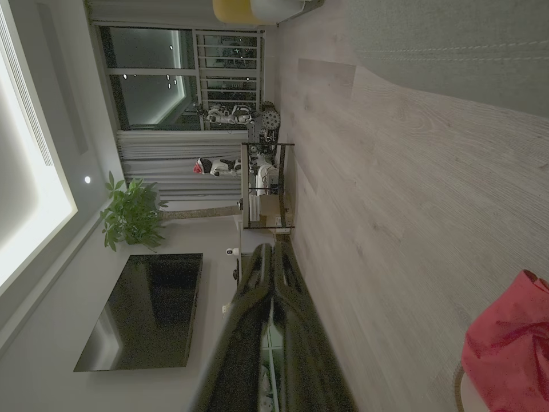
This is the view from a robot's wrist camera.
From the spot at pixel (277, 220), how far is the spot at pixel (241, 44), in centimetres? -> approx 233.1 centimetres
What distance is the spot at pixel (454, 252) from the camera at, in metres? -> Somewhere near 0.670 metres.
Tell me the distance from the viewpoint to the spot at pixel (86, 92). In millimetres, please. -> 3411 millimetres.
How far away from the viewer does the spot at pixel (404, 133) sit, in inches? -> That's 33.7 inches.
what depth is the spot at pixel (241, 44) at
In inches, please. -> I'd say 136.6 inches.
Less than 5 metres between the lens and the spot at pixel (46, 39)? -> Yes
